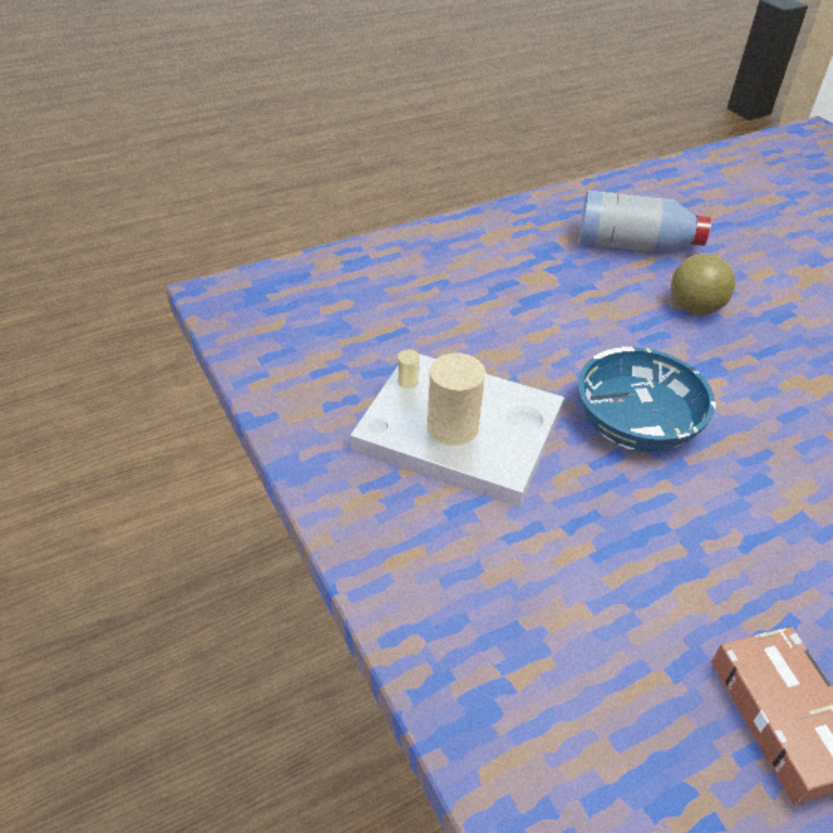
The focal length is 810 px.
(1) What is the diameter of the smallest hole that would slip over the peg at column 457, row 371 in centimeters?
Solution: 4.1 cm
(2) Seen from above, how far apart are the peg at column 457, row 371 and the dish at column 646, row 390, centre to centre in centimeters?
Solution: 15.9 cm
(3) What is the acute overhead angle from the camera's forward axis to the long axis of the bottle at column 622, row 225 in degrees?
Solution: 82 deg
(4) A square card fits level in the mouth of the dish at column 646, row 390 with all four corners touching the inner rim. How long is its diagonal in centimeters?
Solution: 10.0 cm
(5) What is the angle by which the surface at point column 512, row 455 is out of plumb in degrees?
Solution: 90 deg
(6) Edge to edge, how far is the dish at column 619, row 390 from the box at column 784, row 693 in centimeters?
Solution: 16.0 cm
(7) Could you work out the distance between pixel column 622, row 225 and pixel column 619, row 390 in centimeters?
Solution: 21.5 cm
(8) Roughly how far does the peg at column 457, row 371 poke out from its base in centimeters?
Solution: 5.8 cm
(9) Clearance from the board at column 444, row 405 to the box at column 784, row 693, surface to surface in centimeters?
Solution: 16.5 cm
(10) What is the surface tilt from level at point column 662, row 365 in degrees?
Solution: 71 deg
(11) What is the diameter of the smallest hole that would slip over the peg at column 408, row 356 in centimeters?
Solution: 1.8 cm
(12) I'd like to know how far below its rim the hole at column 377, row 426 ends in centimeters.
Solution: 0.5 cm
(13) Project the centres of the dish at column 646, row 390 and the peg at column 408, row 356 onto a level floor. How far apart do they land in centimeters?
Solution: 19.1 cm
